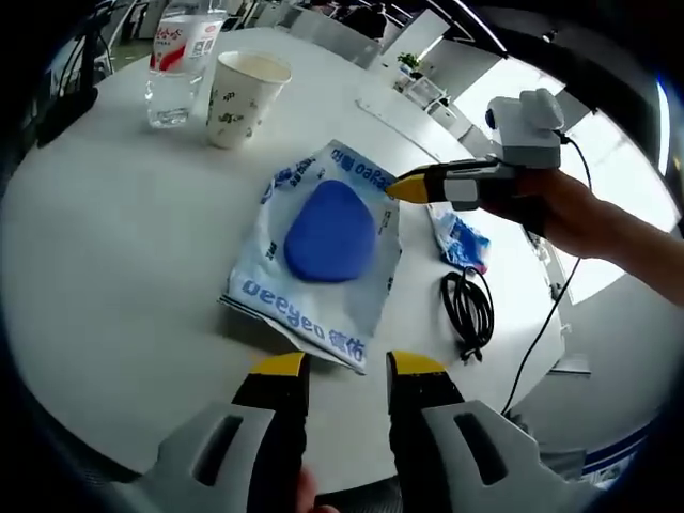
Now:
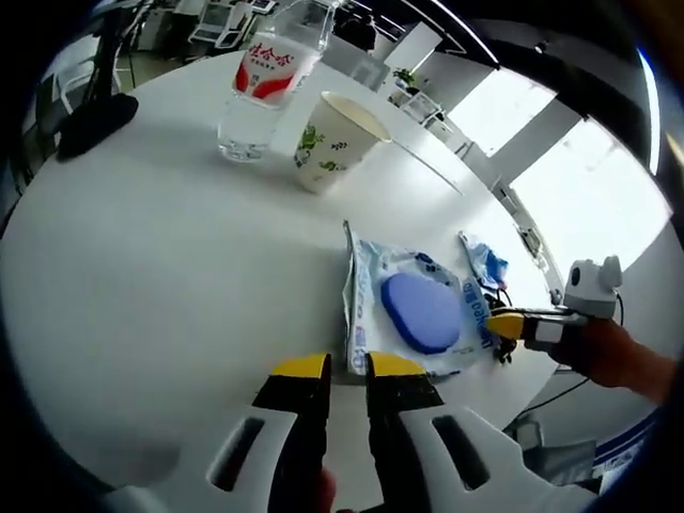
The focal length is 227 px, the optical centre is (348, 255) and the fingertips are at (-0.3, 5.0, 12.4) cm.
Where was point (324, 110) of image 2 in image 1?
[219, 69]
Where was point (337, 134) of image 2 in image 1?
[227, 86]
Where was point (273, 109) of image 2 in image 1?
[180, 77]
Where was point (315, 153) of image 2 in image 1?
[215, 108]
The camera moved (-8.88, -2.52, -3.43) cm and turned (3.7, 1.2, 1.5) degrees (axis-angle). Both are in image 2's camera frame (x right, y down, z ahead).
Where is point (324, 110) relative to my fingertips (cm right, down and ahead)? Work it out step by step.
In image 1: (219, 69)
Lens distortion: too large to triangulate
Depth by eye ≈ 14.6 cm
Right of the camera ≈ -1.9 cm
Down from the camera ≈ -11.0 cm
Offset = (right, down, depth) - fingertips = (-1.9, -11.0, 14.6) - (-0.3, 5.0, 12.4) = (-1.6, -16.0, 2.2) cm
If I closed now, would that point be between the fingertips? no
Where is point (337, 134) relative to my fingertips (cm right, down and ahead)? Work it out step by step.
In image 1: (227, 86)
Lens distortion: too large to triangulate
Depth by eye ≈ 15.4 cm
Right of the camera ≈ -0.9 cm
Down from the camera ≈ -9.2 cm
Offset = (right, down, depth) - fingertips = (-0.9, -9.2, 15.4) - (-0.3, 5.0, 12.4) = (-0.6, -14.2, 3.0) cm
If I closed now, would that point be between the fingertips? no
